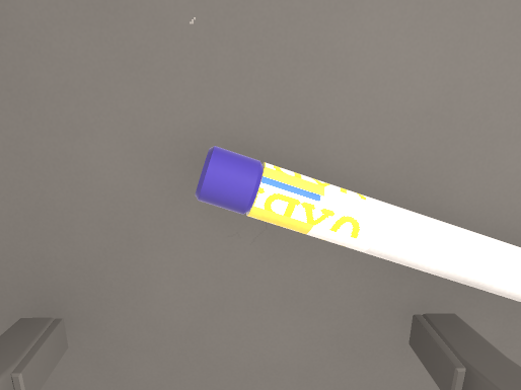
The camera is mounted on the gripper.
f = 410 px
Gripper aimed at the spot at pixel column 29, row 109, within 3.5 centimeters?
Answer:
No.
Gripper aimed at the spot at pixel column 170, row 69, within 4 centimeters?
Answer:
No.
How would the gripper need to translate, in its own coordinates, for its tips to touch the marker at column 380, row 229? Roughly is fine.
Answer:
Right by 3 centimeters, then up by 3 centimeters, then back by 1 centimeter.
